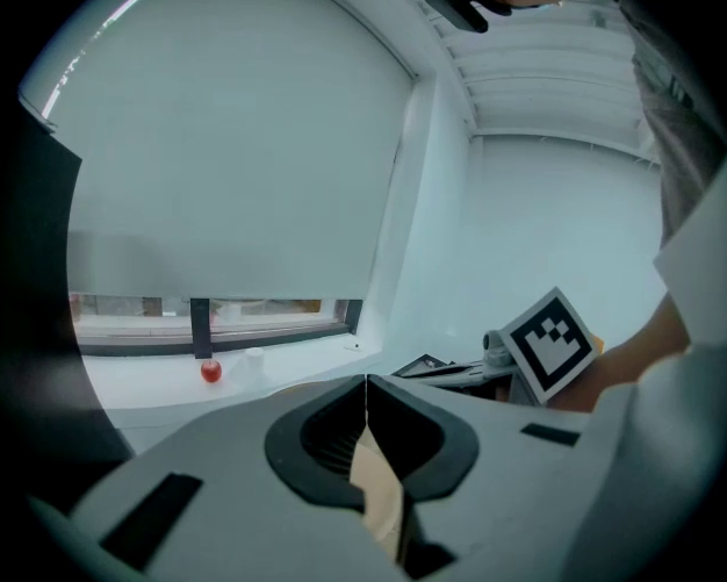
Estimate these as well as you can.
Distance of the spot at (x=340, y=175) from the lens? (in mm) 767 mm.
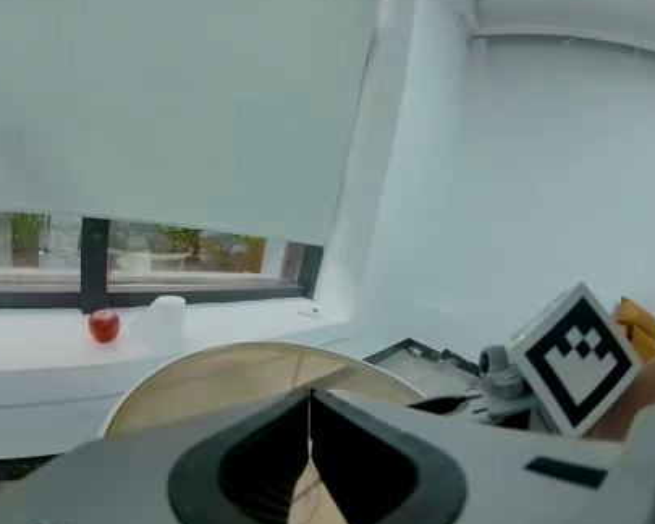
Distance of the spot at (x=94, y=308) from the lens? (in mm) 525 mm.
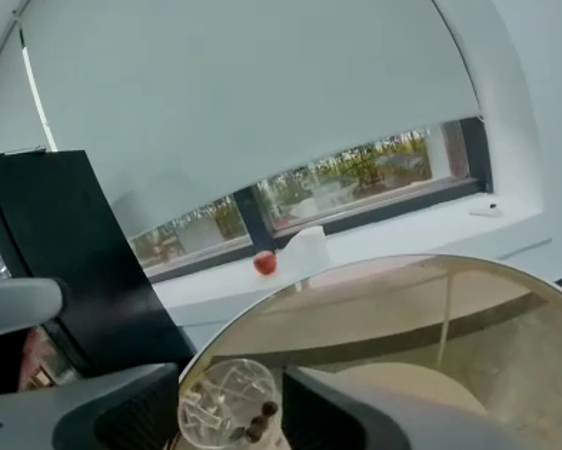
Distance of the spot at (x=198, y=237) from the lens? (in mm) 1124 mm.
